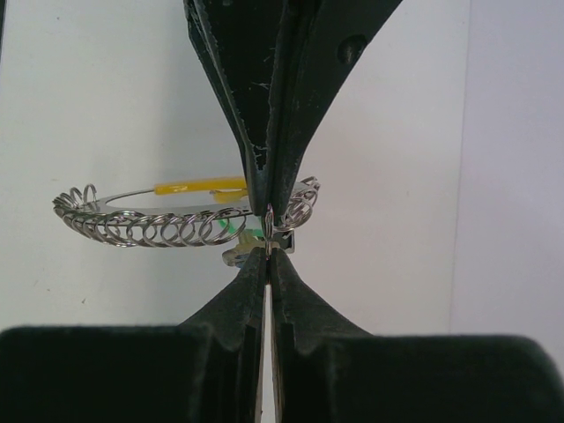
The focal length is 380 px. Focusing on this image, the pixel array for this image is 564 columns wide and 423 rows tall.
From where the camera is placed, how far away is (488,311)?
0.65 metres

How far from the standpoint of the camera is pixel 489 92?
0.68 meters

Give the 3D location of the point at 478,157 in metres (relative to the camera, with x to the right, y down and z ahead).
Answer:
(0.352, -0.098, 0.688)

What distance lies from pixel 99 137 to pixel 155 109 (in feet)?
0.18

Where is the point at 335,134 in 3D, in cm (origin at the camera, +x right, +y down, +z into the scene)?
(6.7, -9.7, 48.1)

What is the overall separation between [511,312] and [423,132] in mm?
329

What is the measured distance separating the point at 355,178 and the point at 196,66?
0.26m

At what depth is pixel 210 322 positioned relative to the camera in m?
0.08

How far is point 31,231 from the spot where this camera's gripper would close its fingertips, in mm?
209

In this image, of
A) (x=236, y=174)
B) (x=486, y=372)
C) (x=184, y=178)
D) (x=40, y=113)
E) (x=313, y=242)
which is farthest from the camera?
(x=313, y=242)

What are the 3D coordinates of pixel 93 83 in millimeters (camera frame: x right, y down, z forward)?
(-147, -100, 290)

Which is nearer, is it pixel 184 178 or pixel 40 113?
pixel 40 113

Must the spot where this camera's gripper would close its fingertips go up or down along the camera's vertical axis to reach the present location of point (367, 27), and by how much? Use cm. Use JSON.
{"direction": "up", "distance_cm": 6.2}

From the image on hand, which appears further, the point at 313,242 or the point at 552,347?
the point at 552,347

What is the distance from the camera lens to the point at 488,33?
694 mm

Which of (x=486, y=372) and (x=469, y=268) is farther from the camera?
(x=469, y=268)

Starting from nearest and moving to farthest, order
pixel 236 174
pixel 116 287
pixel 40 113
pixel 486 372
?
pixel 486 372
pixel 40 113
pixel 116 287
pixel 236 174

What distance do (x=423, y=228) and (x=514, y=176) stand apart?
0.18 metres

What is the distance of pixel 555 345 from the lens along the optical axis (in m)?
0.58

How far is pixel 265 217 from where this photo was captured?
14.1 centimetres

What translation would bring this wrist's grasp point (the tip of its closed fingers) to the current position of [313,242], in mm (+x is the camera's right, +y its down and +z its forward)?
(43, 20, 310)

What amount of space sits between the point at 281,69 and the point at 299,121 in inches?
0.75

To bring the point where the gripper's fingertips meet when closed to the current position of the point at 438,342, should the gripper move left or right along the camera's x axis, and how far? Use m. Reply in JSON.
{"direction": "right", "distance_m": 0.020}

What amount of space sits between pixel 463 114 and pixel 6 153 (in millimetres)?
715

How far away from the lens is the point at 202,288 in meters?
0.36

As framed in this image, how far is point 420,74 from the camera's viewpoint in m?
0.61

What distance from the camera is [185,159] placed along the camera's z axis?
1.129 ft
